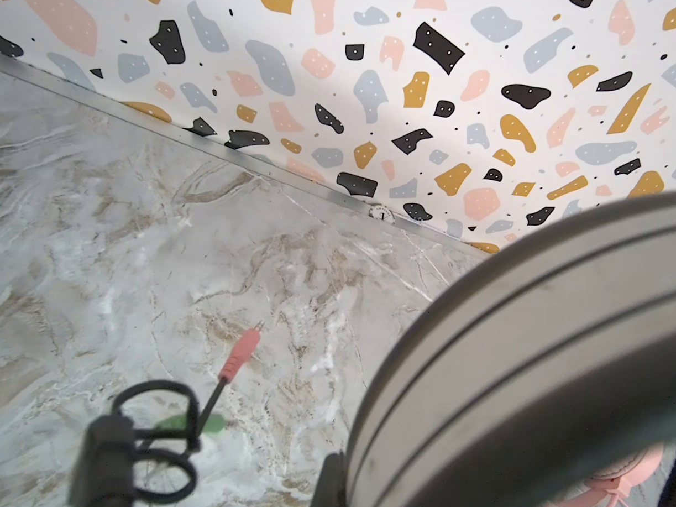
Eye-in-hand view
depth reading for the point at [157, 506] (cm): 28
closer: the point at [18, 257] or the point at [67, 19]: point at [18, 257]
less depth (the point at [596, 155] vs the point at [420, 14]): point at [420, 14]
